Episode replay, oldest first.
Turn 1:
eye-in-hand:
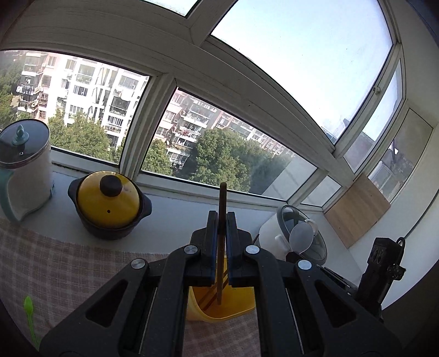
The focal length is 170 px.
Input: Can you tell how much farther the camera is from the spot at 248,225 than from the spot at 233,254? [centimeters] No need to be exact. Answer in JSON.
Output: {"estimate_cm": 56}
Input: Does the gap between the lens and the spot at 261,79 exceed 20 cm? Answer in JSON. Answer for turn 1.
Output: {"estimate": true}
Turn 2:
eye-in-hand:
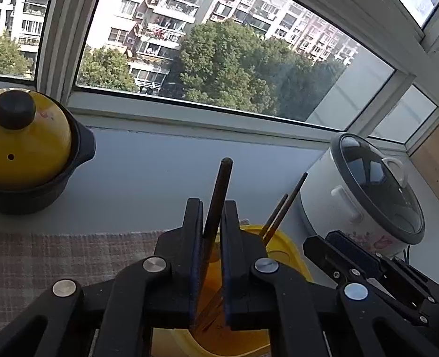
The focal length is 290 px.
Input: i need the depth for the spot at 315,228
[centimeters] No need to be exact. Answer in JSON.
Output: {"estimate_cm": 49}
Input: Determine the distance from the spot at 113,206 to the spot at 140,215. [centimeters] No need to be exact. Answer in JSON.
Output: {"estimate_cm": 4}
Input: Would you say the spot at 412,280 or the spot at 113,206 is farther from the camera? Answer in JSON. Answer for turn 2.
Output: {"estimate": "spot at 113,206"}
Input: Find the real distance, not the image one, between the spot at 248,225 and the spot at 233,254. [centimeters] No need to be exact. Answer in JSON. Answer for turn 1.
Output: {"estimate_cm": 60}
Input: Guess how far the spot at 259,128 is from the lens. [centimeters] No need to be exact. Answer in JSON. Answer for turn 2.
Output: {"estimate_cm": 67}
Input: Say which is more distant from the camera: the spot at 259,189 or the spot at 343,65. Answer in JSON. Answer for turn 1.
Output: {"estimate": "spot at 259,189"}
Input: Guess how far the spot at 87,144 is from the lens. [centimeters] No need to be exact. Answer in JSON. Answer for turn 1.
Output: {"estimate_cm": 37}
